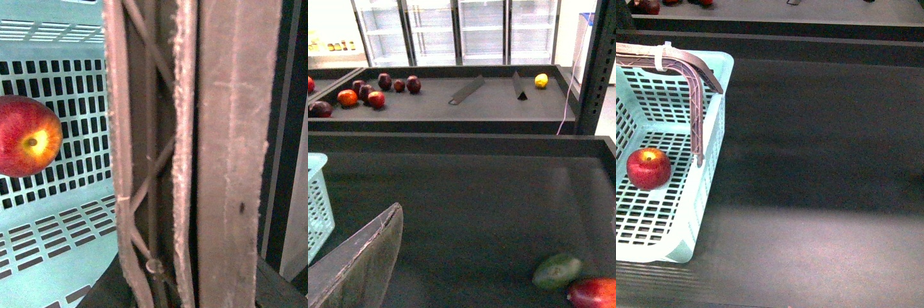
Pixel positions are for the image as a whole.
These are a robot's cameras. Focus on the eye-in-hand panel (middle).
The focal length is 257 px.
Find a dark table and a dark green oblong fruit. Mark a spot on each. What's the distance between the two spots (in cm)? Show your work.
Dark table: pixel (493, 199), depth ≈ 68.2 cm
Dark green oblong fruit: pixel (557, 271), depth ≈ 45.9 cm
Difference across the image ≈ 14.5 cm
Depth difference = 68.2 - 45.9 = 22.3 cm
Straight-line distance = sqrt(difference across the image^2 + depth difference^2) = sqrt(14.5^2 + 22.3^2) = 26.6 cm
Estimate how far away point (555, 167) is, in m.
0.795
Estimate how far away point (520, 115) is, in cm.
109.0
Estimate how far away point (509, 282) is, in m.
0.484
